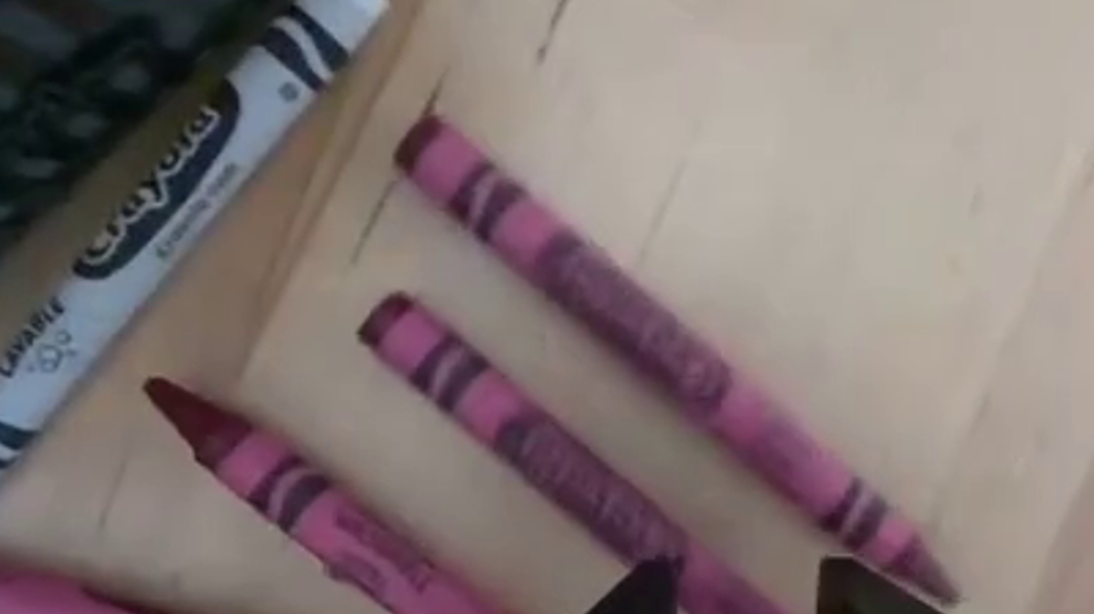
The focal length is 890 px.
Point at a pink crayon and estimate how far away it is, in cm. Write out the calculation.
Location: (486, 198)
Edges: (409, 133), (957, 597)
Apparent span = √((957 − 409)² + (597 − 133)²) = 718 px
True span ≈ 9.6 cm
Depth = focal length × true span ÷ apparent span = 890 × 9.6 ÷ 718 = 11.9 cm
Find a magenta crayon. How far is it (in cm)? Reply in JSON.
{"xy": [368, 555], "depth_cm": 11.0}
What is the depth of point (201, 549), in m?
0.115
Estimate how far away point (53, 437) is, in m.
0.112
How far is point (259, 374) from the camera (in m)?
0.114
